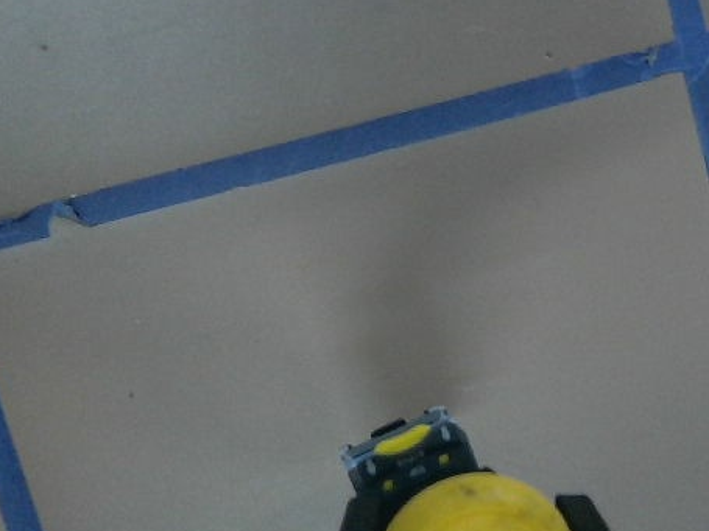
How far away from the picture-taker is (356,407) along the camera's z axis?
228mm

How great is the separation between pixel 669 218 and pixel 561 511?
116mm

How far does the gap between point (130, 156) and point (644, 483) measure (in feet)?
0.63

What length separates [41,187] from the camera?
22.6cm

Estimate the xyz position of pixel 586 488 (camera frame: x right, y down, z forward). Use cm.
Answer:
(7.5, 7.2, 22.8)

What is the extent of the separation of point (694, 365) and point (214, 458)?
15.6 cm

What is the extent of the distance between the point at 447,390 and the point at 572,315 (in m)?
0.05

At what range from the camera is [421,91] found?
0.22 meters

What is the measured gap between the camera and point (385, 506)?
0.16 metres

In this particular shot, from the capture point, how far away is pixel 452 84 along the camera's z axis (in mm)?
223

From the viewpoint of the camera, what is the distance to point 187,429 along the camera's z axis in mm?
228

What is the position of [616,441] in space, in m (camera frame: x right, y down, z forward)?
(0.084, 0.057, 0.227)

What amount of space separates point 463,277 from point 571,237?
0.120 feet

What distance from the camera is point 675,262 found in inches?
8.83

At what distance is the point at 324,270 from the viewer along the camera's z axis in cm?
22.6

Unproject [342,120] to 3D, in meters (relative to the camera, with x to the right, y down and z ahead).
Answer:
(-0.004, -0.044, 0.224)

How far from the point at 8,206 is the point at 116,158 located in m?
0.04

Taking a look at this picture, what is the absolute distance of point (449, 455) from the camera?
16.8cm
